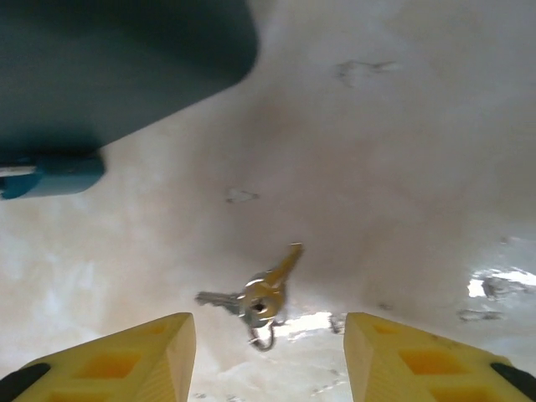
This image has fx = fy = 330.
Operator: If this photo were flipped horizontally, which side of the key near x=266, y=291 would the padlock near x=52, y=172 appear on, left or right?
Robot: right
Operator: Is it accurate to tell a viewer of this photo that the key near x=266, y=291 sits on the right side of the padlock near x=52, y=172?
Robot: yes
